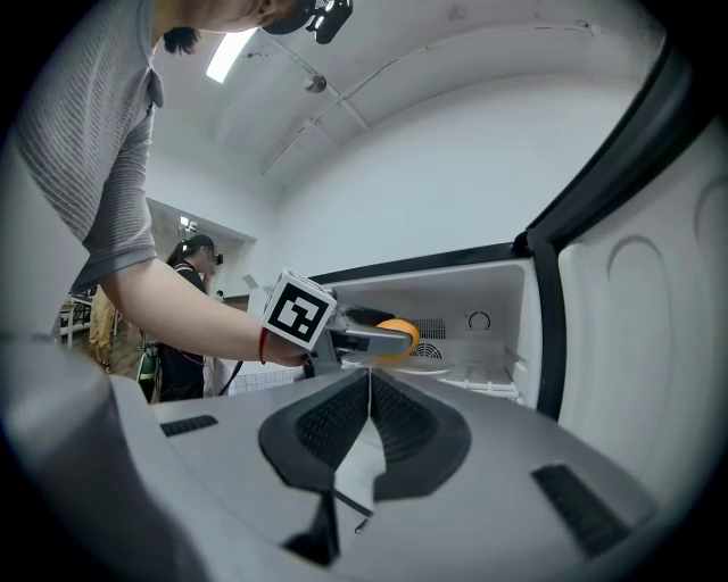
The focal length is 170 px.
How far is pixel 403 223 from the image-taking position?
1.02 metres

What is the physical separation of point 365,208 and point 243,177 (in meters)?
2.25

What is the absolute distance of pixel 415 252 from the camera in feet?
3.06

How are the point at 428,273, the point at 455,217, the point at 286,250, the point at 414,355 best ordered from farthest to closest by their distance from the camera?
the point at 286,250
the point at 455,217
the point at 414,355
the point at 428,273

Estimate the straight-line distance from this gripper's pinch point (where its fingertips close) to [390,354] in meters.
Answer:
0.12

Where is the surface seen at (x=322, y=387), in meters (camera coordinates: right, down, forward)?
(-0.022, 0.051, 0.078)

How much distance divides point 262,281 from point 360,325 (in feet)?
8.15

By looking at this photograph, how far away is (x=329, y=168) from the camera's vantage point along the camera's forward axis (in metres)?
1.75

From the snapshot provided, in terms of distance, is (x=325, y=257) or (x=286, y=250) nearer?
(x=325, y=257)

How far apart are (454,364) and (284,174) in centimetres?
305.4

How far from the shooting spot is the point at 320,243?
1.50 meters

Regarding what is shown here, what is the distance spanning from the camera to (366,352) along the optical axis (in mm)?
207

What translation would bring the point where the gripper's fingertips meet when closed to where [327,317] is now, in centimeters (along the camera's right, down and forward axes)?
(-3.5, -1.8, 7.7)

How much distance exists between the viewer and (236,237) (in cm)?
222.0

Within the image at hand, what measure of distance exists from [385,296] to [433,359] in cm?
19.2

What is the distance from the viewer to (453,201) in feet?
2.78

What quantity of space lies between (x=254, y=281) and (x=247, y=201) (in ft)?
3.97

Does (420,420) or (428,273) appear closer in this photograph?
(420,420)

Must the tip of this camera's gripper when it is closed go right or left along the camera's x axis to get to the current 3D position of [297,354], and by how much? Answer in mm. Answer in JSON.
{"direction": "left", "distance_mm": 82}

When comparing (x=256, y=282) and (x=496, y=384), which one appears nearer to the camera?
(x=496, y=384)

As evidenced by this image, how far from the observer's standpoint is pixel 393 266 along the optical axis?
0.25 metres

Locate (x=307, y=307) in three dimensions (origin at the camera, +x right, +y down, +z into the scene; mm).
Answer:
(-62, 23, 178)

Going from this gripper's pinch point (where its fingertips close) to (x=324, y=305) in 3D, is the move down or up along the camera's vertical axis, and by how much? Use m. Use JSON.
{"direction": "up", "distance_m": 0.032}

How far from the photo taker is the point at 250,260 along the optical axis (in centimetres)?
229.4

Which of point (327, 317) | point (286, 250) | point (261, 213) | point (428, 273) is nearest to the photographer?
point (327, 317)

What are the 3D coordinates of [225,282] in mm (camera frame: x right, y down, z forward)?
(-2874, -72, 2963)

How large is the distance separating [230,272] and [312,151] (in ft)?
8.83
